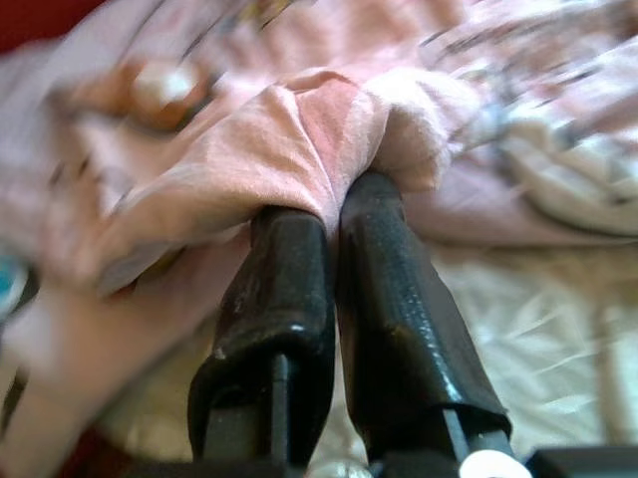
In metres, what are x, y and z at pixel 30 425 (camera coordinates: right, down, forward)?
(-0.205, 0.136, 0.289)

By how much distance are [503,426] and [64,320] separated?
1.028 ft

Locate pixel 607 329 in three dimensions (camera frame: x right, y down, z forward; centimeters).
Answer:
(21.1, 6.6, 28.4)

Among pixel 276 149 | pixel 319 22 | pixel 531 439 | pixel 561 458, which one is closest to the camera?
pixel 561 458

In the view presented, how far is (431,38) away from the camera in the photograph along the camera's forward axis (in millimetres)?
397

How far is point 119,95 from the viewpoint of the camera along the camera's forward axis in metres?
0.293

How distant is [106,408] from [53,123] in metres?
0.225

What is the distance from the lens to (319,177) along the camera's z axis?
0.074 meters

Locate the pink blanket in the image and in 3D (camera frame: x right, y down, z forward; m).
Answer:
(299, 139), at (-0.003, -0.019, 0.078)

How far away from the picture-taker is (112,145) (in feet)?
0.976

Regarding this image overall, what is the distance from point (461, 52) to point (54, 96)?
351mm

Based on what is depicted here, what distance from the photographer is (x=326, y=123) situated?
0.081m

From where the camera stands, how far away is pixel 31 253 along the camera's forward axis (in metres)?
0.304

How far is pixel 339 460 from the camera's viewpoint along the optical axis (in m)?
0.247

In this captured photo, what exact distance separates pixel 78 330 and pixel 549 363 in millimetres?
338

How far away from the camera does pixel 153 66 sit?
11.53 inches

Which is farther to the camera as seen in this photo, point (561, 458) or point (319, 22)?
point (319, 22)

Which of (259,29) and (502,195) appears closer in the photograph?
(502,195)
